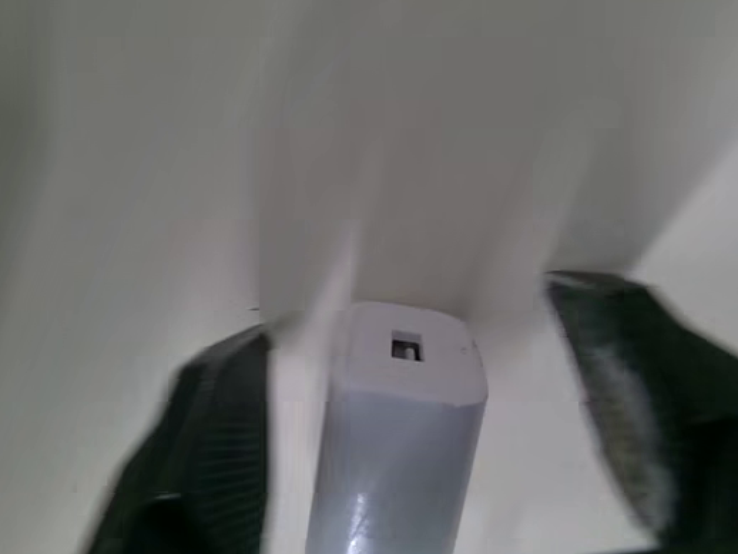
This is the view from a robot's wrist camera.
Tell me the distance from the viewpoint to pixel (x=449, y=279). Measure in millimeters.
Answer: 104 millimeters
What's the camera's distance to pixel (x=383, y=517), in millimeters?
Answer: 89 millimeters
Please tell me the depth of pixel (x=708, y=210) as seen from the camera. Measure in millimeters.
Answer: 96 millimeters
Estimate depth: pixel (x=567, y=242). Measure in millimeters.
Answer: 99 millimeters
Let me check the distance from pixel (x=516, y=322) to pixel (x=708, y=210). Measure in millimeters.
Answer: 37 millimeters
